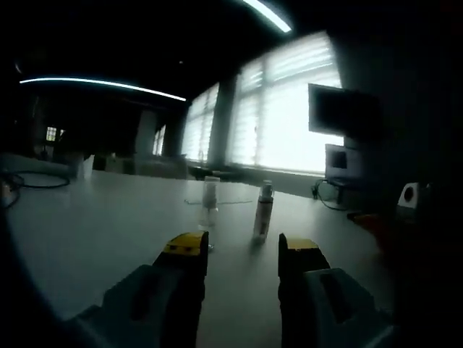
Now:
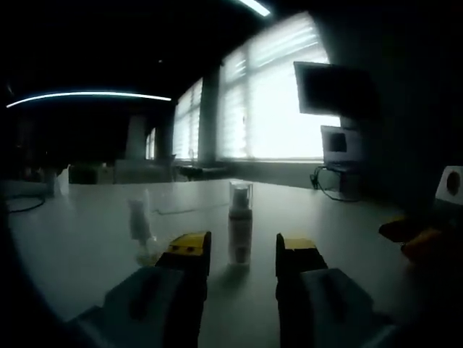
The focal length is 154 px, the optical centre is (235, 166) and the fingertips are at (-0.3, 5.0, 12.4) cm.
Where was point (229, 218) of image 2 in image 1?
[258, 202]
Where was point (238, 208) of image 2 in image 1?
[266, 196]
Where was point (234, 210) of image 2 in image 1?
[263, 197]
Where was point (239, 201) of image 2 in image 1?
[267, 192]
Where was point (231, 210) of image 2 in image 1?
[261, 197]
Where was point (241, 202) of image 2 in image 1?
[267, 192]
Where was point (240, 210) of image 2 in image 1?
[267, 197]
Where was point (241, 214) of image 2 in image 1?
[269, 200]
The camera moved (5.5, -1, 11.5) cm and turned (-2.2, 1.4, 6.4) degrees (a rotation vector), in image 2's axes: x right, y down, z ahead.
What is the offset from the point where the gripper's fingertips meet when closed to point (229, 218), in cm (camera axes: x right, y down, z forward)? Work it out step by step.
Same point in image 1: (258, 202)
Lens distortion: too large to triangulate
Depth ≈ 17.5 cm
Right of the camera ≈ -0.7 cm
Down from the camera ≈ 6.1 cm
From the fingertips = (right, down, depth) - fingertips = (-0.7, 6.1, 17.5) - (-0.3, 5.0, 12.4) = (-0.4, 1.1, 5.1) cm
Between the fingers? no
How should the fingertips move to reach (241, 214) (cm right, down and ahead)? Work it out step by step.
Same point in image 1: (269, 200)
Lens distortion: small
Corrected for the turn = (269, 200) rotated by (2.2, -1.4, -6.4) degrees = (268, 190)
Parallax in x = 268 - 241 = 27 px
Pixels from centre = 268 - 235 = 33 px
Depth = (focal length × move right - pixels from centre × move ahead) / parallax = (154 × 5.5 - 33 × 11.5) / 27 = (847 - 379.5) / 27 = 467.5 / 27 = 17.3 cm
Right of the camera ≈ 0.7 cm
Down from the camera ≈ 5.6 cm
From the fingertips = (right, down, depth) - fingertips = (0.7, 5.6, 17.3) - (-0.3, 5.0, 12.4) = (1.0, 0.6, 4.9) cm
Between the fingers? no
